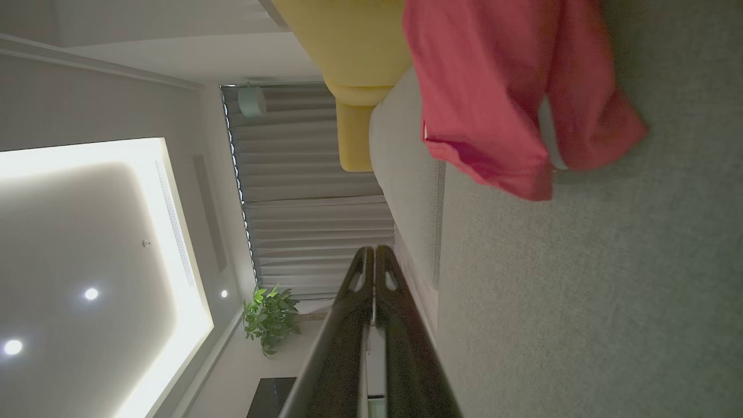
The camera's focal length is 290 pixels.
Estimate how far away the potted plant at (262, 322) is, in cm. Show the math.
True size ≈ 70.4 cm
Endpoints: (246, 336), (292, 299)
Size in the image = √((292 − 246)² + (336 − 299)²) = 59 px
Distance from the camera = focal length × true size / size in the image = 290 × 70.4 / 59 = 346.0 cm
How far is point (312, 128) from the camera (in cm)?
349.1
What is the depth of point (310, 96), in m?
3.367
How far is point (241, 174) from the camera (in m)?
3.659
